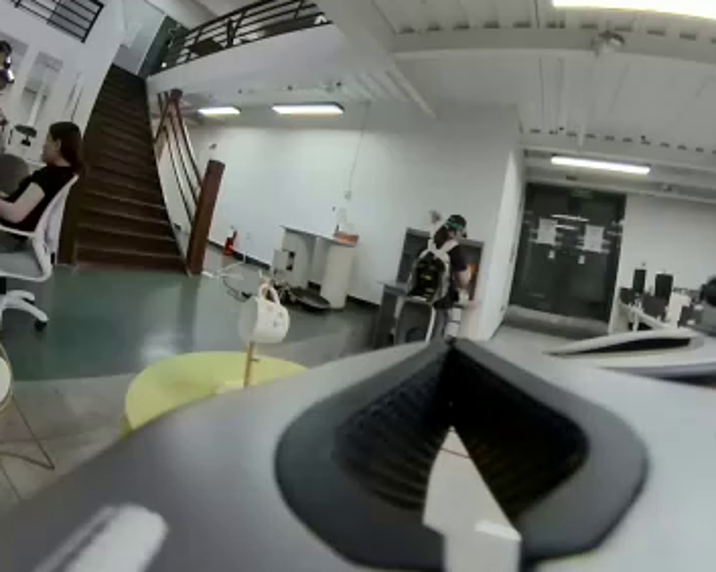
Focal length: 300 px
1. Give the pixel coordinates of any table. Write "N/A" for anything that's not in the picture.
<191, 390>
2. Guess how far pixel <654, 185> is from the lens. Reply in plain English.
Somewhere near 3.24 m.
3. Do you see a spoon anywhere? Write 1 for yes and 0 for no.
0
